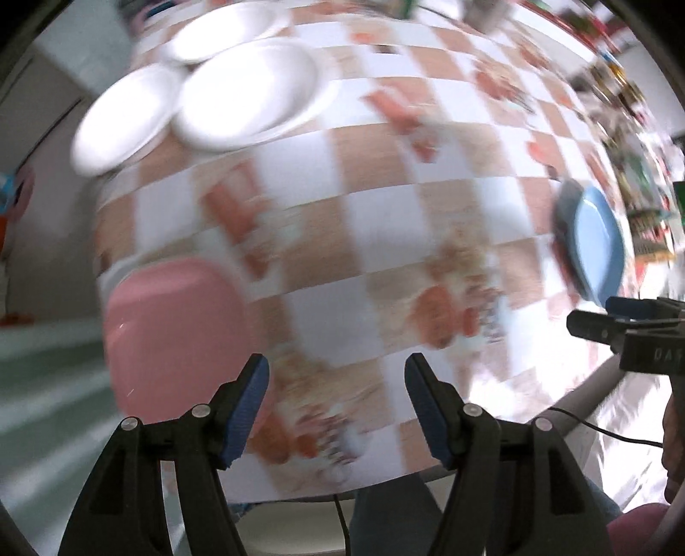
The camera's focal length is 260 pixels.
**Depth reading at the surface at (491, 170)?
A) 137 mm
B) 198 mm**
B

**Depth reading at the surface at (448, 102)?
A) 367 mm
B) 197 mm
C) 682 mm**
B

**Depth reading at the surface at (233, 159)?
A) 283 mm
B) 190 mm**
B

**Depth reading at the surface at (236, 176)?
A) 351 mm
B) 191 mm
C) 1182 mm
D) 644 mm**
B

